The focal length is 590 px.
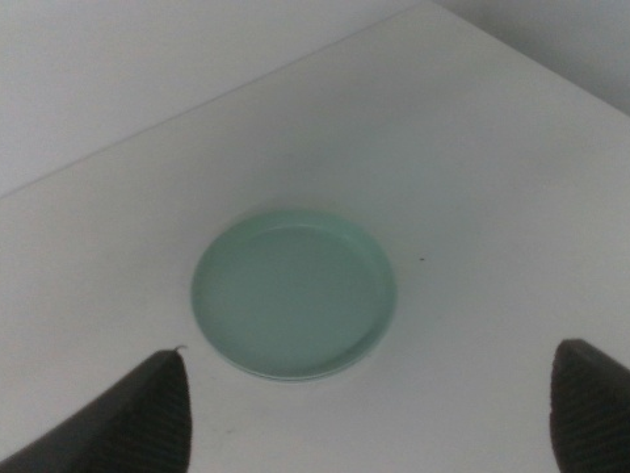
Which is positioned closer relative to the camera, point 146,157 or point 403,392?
point 403,392

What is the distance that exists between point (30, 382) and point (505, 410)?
0.400 m

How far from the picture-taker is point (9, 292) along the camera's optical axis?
579 mm

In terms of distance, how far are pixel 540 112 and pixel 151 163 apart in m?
0.467

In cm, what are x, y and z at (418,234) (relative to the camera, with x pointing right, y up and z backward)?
(10.6, 0.2, -60.7)

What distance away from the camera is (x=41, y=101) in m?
0.615

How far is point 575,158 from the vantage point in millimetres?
670

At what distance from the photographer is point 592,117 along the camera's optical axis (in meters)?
0.714

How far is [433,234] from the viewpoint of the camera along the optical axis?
1.988ft

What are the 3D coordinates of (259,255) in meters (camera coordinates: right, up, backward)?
(-0.054, -0.019, -0.587)

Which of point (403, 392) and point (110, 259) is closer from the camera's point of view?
point (403, 392)

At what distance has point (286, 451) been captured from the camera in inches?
18.64

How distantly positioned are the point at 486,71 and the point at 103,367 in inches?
22.75

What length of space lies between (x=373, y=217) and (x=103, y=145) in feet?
1.050

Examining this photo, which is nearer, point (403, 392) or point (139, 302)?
point (403, 392)

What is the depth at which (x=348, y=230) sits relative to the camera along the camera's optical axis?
1.950 ft

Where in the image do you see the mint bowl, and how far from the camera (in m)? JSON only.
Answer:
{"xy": [294, 296], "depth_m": 0.555}

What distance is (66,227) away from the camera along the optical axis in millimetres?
626
